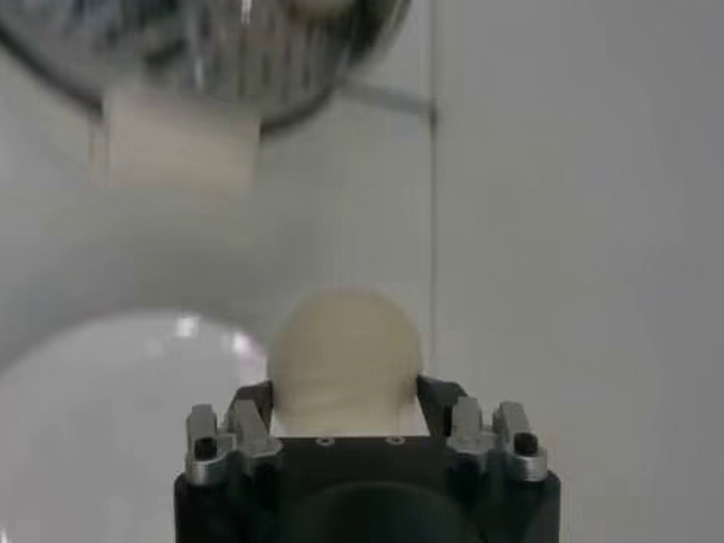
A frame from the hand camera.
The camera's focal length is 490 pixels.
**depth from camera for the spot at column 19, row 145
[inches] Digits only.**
15.0

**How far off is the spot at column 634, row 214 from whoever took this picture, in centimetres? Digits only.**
41.0

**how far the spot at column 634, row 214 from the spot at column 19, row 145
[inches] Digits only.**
20.0

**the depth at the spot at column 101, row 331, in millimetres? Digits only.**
384

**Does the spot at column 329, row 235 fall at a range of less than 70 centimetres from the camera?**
yes

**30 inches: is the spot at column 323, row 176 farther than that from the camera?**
no

